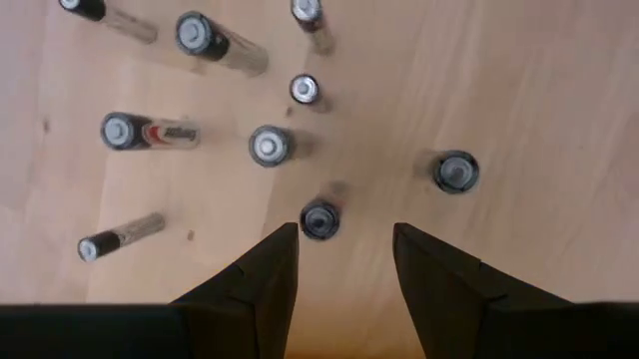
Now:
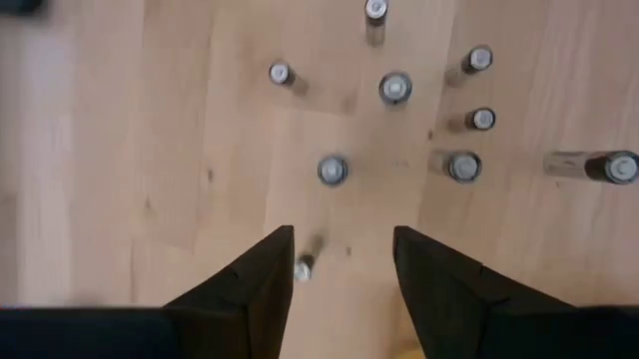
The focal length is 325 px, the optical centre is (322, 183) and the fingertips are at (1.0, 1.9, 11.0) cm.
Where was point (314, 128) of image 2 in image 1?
[160, 84]
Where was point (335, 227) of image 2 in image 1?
[177, 205]
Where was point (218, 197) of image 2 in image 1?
[53, 154]
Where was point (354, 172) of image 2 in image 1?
[202, 141]
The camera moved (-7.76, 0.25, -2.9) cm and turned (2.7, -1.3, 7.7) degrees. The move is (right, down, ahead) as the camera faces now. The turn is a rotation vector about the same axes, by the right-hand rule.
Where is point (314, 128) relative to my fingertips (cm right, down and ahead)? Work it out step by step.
In image 1: (160, 84)
Lens distortion: small
Without the rotation = (160, 84) rotated by (-2.7, 1.3, -7.7) degrees = (160, 123)
Parallax in x = 160 − 314 = -154 px
Pixels from centre = 160 − 322 = -162 px
Depth = (focal length × move right − pixels from centre × move ahead) / parallax = (325 × (-7.76) − (-162) × (-2.9)) / (-154) = (-2522 − 469.8) / (-154) = -2991.8 / (-154) = 19.4 cm
Right of the camera = (x − centre x) × depth / focal length = (314 − 322) × 19.4 / 325 = -0.5 cm
Down from the camera = (y − centre y) × depth / focal length = (128 − 183) × 19.4 / 325 = -3.3 cm
From the fingertips = (right, down, depth) − fingertips = (-0.5, -3.3, 19.4) − (1.0, 1.9, 11.0) = (-1.5, -5.2, 8.4) cm
Between the fingers? no
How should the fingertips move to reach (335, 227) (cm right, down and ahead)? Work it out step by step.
In image 1: (177, 205)
Lens distortion: small
Without the rotation = (177, 205) rotated by (-2.7, 1.3, -7.7) degrees = (190, 239)
Parallax in x = 190 − 335 = -145 px
Pixels from centre = 190 − 322 = -132 px
Depth = (focal length × move right − pixels from centre × move ahead) / parallax = (325 × (-7.76) − (-132) × (-2.9)) / (-145) = (-2522 − 382.8) / (-145) = -2904.8 / (-145) = 20.0 cm
Right of the camera = (x − centre x) × depth / focal length = (335 − 322) × 20.0 / 325 = 0.8 cm
Down from the camera = (y − centre y) × depth / focal length = (227 − 183) × 20.0 / 325 = 2.7 cm
From the fingertips = (right, down, depth) − fingertips = (0.8, 2.7, 20.0) − (1.0, 1.9, 11.0) = (-0.2, 0.8, 9.0) cm
Between the fingers? no
